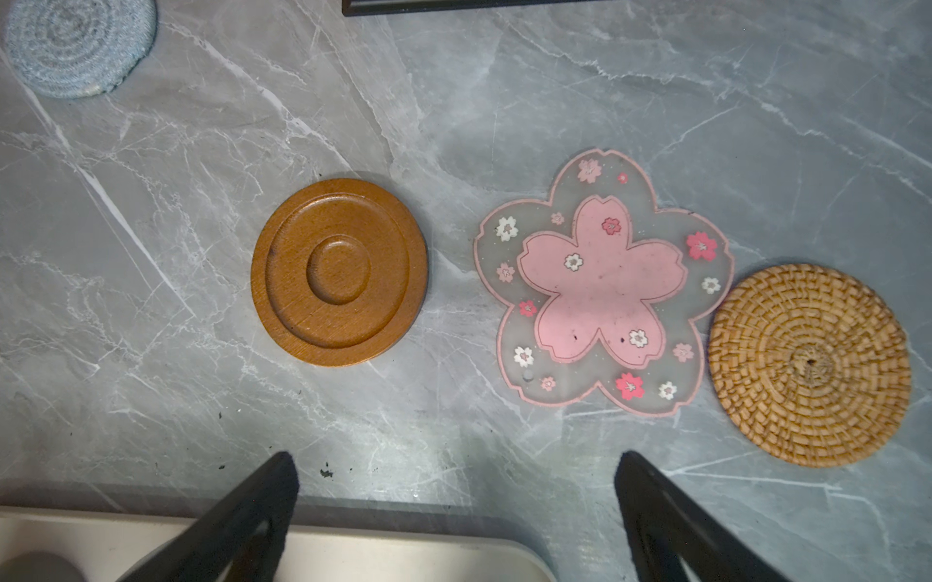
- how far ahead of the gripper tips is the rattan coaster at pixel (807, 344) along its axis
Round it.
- About 9 cm, forward only.
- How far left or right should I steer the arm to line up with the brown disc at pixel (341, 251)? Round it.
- My estimate is 7 cm left.
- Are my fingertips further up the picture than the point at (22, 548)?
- Yes.
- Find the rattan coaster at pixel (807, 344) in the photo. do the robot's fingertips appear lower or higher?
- The robot's fingertips are lower in the photo.
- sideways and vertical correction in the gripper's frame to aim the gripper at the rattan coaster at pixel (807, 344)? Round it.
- Move 21 cm right and 3 cm down.
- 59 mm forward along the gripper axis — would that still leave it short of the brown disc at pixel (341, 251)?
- yes
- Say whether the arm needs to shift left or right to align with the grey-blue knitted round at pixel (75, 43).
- Hmm, left.
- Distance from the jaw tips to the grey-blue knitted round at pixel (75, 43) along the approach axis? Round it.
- Approx. 22 cm.
